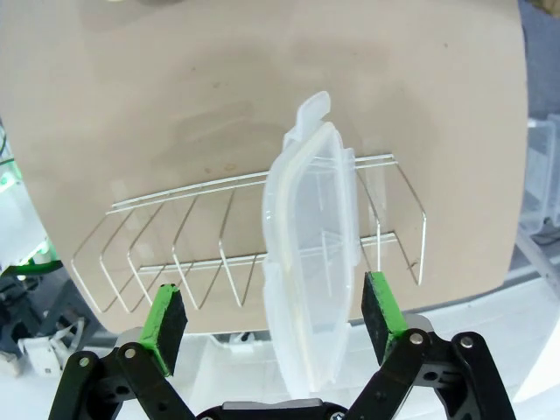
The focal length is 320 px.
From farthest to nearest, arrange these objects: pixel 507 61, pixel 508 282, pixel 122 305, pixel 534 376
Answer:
pixel 508 282
pixel 534 376
pixel 122 305
pixel 507 61

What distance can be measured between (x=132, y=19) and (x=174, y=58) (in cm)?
6.2

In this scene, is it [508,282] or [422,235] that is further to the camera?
[508,282]

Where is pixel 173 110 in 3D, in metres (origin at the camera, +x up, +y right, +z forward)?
(0.098, -0.103, 0.274)

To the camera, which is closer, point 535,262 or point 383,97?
point 383,97

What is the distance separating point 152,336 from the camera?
99 millimetres

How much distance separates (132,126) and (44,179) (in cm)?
16.2

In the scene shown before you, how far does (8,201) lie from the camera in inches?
16.84

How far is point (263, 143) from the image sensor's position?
0.281 metres

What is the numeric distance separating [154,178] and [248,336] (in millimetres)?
1542

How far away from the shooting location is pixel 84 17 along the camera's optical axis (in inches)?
9.08

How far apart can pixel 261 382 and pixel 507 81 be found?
1592 mm

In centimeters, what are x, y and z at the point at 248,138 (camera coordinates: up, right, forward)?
(7.0, -3.3, 28.1)

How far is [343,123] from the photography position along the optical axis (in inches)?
10.45

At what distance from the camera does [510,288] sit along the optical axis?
1440 mm

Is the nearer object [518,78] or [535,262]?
[518,78]

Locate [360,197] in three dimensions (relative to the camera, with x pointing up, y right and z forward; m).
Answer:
(0.018, 0.073, 0.296)

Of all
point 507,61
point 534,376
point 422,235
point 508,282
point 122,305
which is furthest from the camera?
point 508,282

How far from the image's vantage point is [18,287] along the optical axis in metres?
1.890

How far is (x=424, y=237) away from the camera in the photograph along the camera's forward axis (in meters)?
0.299

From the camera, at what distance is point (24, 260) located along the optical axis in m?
0.505

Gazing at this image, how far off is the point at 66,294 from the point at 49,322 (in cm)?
24.8

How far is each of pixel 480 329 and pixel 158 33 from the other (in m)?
1.708
